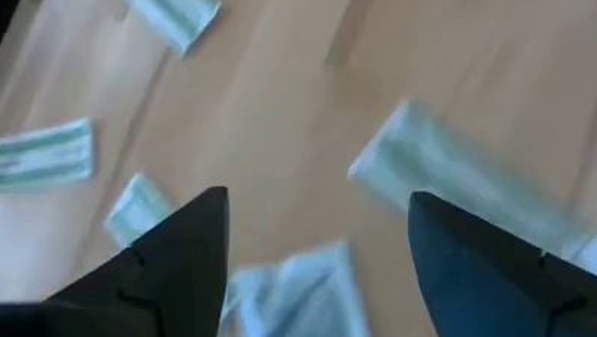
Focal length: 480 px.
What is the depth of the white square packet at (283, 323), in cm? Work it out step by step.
True span ≈ 6.0 cm
Opposite edges: (239, 334), (363, 306)
Span in pixels = √((363 - 239)² + (334 - 306)²) = 127 px
Depth = focal length × true span / span in pixels = 480 × 6.0 / 127 = 22.7 cm
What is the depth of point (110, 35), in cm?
29.2
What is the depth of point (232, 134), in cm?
24.7
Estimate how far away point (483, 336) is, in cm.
7.5
